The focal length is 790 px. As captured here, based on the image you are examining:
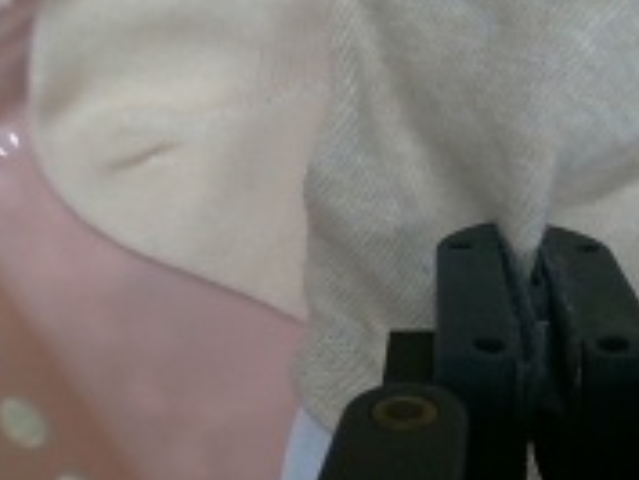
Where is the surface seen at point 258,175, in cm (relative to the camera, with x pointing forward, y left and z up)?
(14.3, 1.0, 1.1)

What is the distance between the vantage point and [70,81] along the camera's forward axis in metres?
0.14

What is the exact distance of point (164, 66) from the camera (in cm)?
14.3

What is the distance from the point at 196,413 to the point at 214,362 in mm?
10

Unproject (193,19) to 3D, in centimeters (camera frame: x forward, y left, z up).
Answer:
(14.1, 2.1, 3.8)

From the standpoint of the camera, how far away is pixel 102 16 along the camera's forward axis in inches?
5.53

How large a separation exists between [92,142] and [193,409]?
0.169 feet

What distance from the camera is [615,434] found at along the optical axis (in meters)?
0.08

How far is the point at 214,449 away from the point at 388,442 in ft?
0.29

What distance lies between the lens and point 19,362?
0.467ft

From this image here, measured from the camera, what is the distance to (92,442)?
14.6 centimetres

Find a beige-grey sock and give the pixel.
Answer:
[554,37]

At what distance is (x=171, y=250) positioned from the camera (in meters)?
0.15

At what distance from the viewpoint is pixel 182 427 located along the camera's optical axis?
15.2cm
